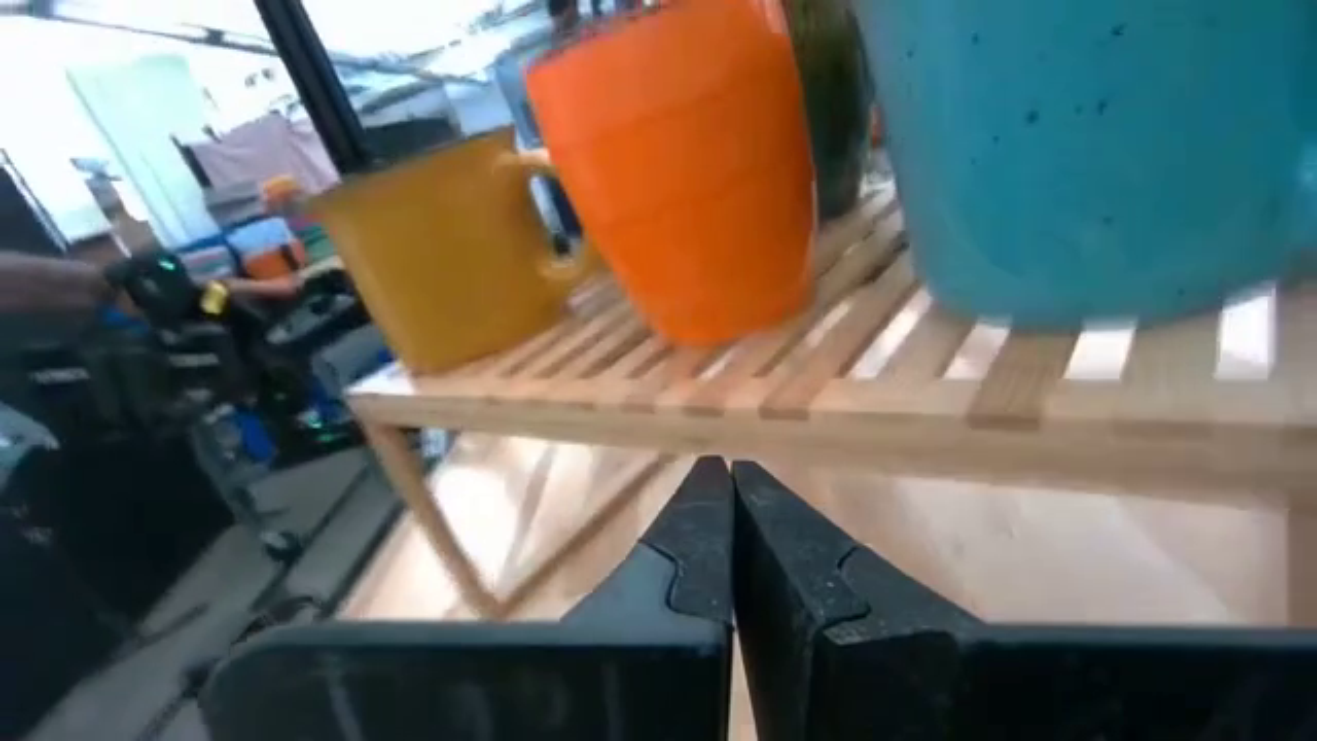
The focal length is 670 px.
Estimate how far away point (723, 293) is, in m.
0.232
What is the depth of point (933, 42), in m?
0.146
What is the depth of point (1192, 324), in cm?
14.8
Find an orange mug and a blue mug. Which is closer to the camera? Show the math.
Orange mug: pixel (665, 99), depth ≈ 19.9 cm
Blue mug: pixel (1099, 122), depth ≈ 13.8 cm
Compare the depths: 13.8 < 19.9
Closer: blue mug
